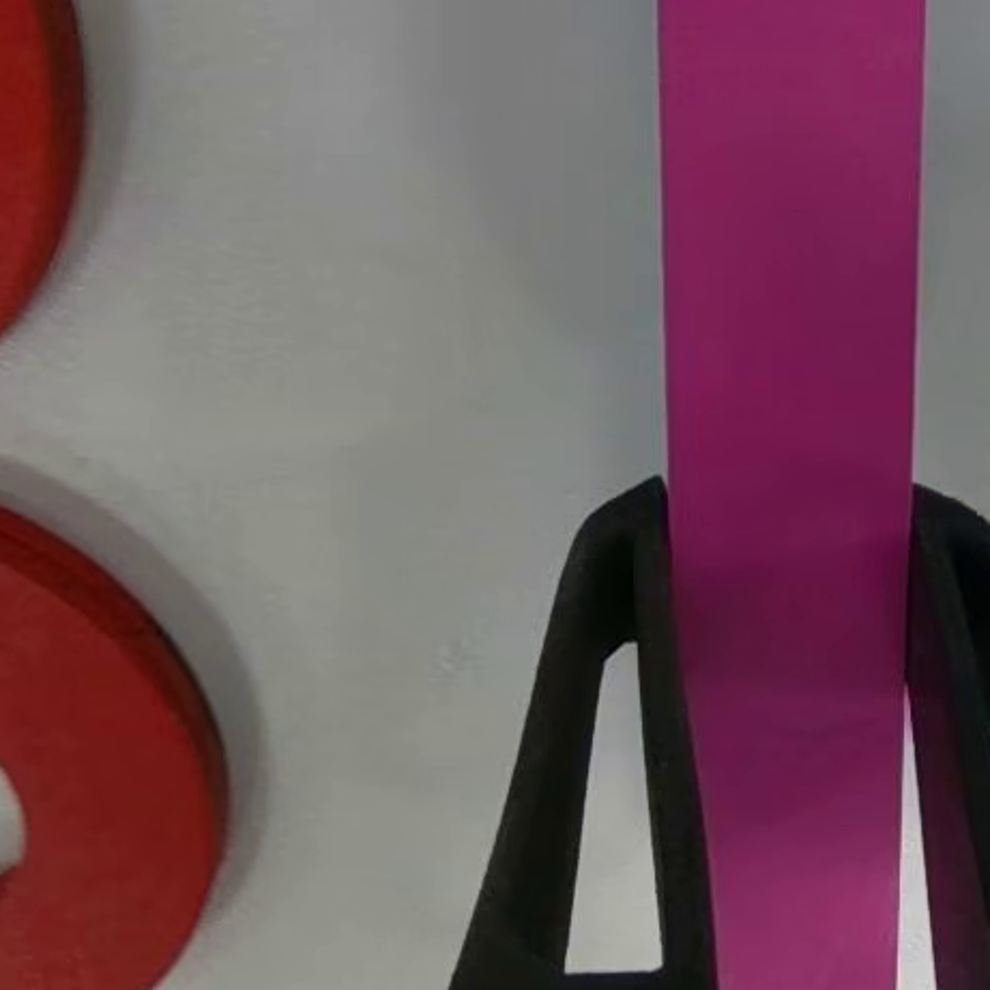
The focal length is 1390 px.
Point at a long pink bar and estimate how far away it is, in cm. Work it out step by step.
Position in the image: (791, 258)
Edges: (668, 503), (911, 503)
Span in the image = 911 − 668 = 243 px
Real span ≈ 2.0 cm
Depth = focal length × real span ÷ span in the image = 1390 × 2.0 ÷ 243 = 11.4 cm
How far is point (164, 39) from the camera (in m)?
0.12
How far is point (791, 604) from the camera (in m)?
0.12
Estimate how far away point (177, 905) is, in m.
0.15
